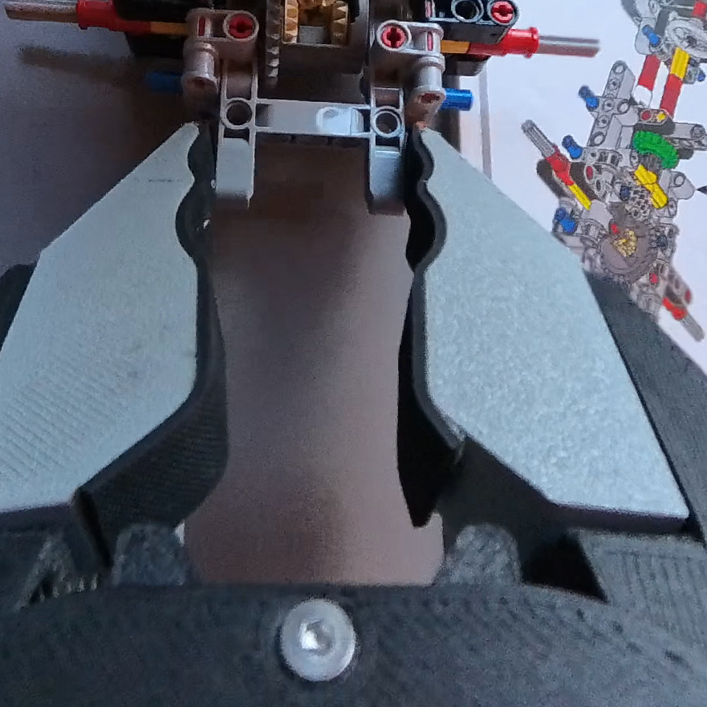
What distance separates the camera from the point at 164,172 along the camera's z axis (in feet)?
0.354

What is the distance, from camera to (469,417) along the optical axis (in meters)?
0.077

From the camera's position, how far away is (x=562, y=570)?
0.072 m

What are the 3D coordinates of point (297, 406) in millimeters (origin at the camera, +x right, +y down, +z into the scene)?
(-14, 10, 157)

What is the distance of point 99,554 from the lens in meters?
0.070

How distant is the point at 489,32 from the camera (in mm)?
130

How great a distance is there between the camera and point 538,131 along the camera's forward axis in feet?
0.551

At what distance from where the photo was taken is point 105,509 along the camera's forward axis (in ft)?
0.223

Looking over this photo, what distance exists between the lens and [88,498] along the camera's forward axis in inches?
2.65

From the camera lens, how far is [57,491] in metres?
0.067
